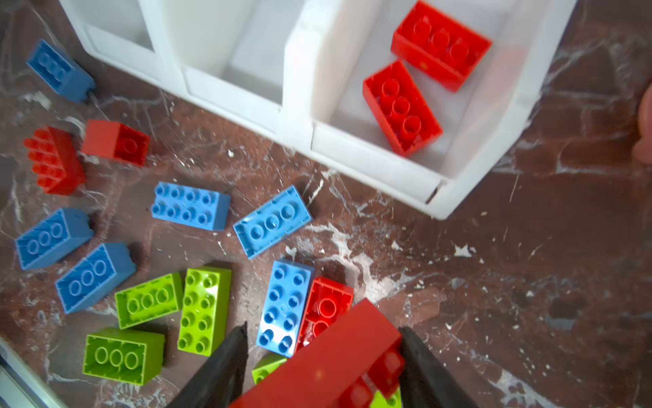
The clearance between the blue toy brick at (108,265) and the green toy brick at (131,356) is 0.023 m.
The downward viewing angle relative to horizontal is 79°.
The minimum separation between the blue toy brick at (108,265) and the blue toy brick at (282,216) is 0.110 m.
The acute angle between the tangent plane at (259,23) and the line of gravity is 90°.
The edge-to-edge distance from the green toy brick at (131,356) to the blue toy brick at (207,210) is 0.095 m.
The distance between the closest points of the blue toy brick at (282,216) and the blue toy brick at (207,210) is 0.011 m.
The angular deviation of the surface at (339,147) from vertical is 48°.
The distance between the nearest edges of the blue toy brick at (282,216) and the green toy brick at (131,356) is 0.105 m.
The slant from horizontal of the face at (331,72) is 89°.
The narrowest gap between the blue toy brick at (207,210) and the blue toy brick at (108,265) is 0.051 m.
